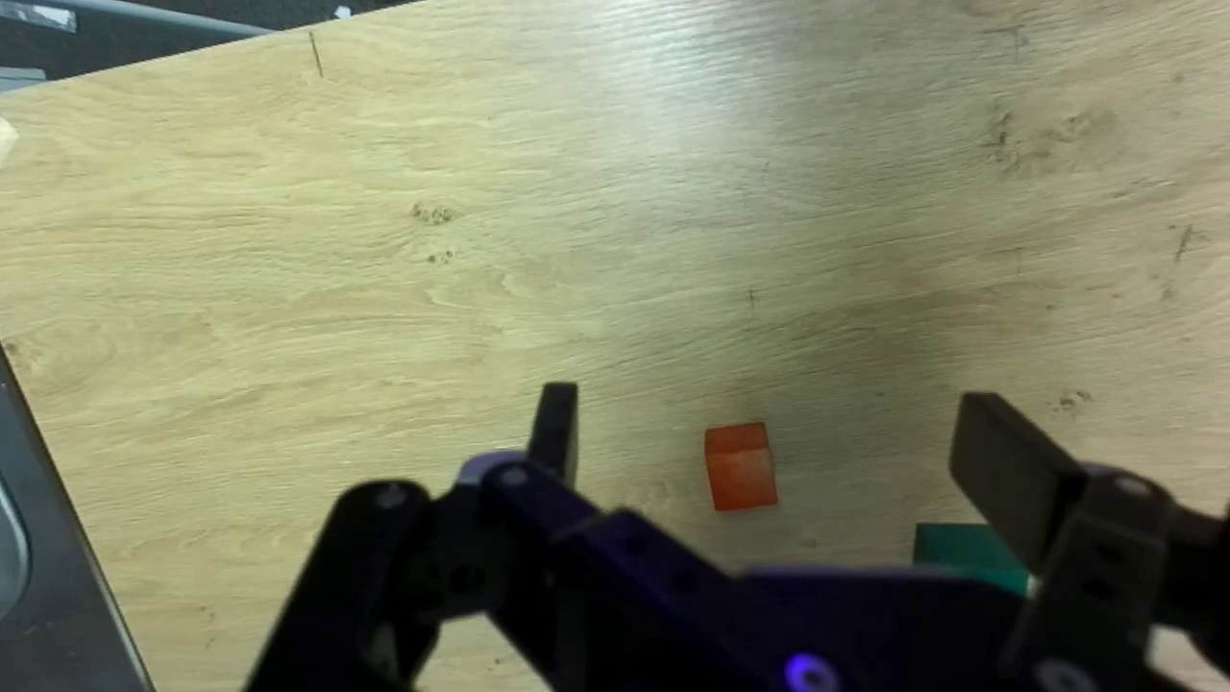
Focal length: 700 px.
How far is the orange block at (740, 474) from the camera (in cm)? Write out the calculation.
Real size ≈ 5.0 cm
Endpoints: (734, 426), (745, 507)
Size in the image = √((745 - 734)² + (507 - 426)²) = 82 px
Depth = focal length × real size / size in the image = 700 × 5.0 / 82 = 42.7 cm
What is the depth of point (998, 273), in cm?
40.9
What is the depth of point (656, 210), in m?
0.421
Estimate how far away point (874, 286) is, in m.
0.419
